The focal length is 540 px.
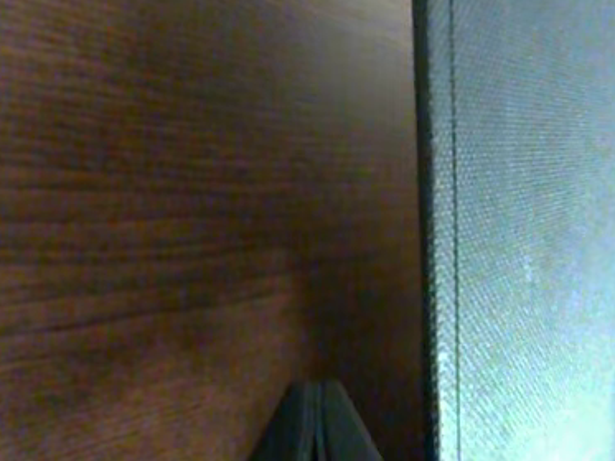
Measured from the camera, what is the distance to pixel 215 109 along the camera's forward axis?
164 mm

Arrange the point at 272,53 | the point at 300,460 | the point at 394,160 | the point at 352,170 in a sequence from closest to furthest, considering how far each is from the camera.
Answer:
the point at 300,460 < the point at 272,53 < the point at 352,170 < the point at 394,160

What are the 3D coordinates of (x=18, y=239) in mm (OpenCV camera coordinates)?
(-65, 2, 122)

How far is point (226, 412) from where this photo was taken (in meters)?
0.157

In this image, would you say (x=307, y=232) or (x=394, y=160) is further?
(x=394, y=160)

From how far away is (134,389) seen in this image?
5.43 inches

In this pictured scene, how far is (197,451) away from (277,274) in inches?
2.27

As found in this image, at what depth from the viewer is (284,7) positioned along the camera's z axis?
0.189m

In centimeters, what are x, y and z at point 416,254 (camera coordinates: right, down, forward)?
(4.7, 1.0, 23.2)

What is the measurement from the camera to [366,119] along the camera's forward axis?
216mm

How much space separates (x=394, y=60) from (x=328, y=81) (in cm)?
4.9

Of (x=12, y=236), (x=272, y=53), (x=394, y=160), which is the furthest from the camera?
(x=394, y=160)

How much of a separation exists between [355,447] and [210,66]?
0.128 m

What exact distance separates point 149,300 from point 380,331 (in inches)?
3.89

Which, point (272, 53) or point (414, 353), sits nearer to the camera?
point (272, 53)

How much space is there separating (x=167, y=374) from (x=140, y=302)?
0.069 ft

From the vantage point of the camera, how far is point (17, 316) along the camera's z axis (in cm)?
12.0

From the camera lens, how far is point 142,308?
0.141 meters

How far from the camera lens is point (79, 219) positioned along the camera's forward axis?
13.2 cm

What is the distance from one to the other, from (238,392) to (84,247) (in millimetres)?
62

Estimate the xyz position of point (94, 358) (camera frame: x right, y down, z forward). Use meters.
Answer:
(-0.052, 0.031, 0.131)

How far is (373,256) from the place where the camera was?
0.211 meters

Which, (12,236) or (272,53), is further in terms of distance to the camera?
(272,53)
